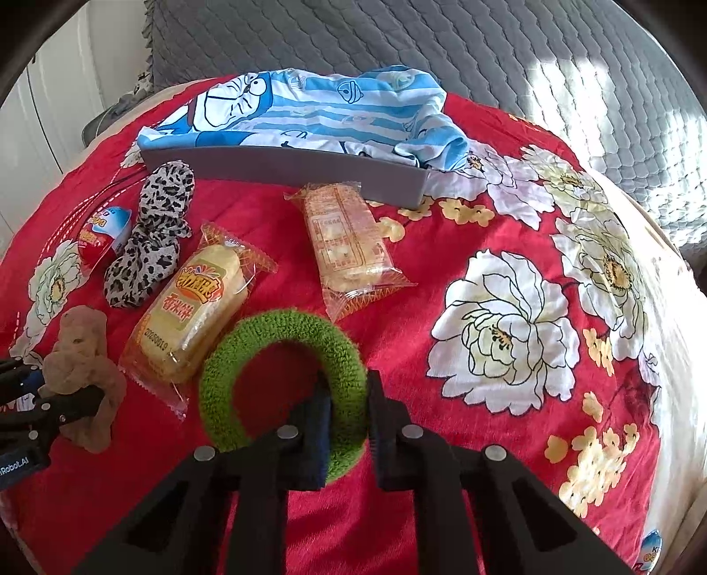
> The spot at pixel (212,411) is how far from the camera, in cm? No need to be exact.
Approximately 9 centimetres.
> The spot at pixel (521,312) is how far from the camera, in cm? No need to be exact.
Approximately 14 centimetres.
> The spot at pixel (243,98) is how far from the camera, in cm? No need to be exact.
Approximately 27 centimetres.
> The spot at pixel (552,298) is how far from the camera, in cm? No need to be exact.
Approximately 14 centimetres.
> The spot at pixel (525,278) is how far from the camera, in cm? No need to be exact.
Approximately 15 centimetres.
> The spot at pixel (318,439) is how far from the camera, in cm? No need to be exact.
Approximately 7 centimetres.
